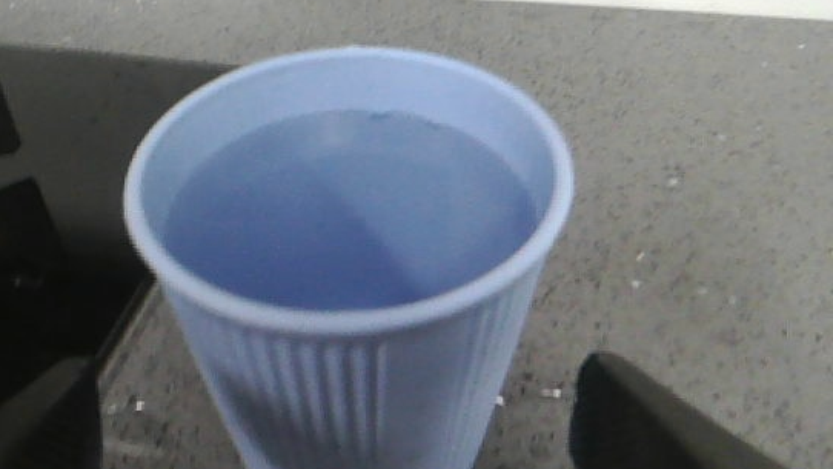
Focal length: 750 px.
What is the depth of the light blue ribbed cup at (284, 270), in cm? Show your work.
Actual size ≈ 7.8 cm
Opposite edges: (125, 210), (510, 356)
Size in the image = √((510 - 125)² + (356 - 210)²) = 412 px
Distance from the camera = focal length · actual size / size in the image = 750 · 7.8 / 412 = 14.2 cm
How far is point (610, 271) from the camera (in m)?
0.267
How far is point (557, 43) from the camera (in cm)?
38.4
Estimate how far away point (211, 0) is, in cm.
43.3
